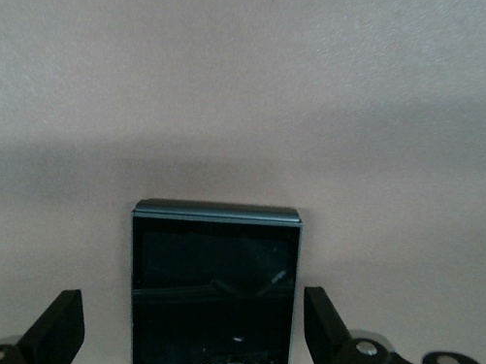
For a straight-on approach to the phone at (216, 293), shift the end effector 0.010 m to the right and 0.002 m up.
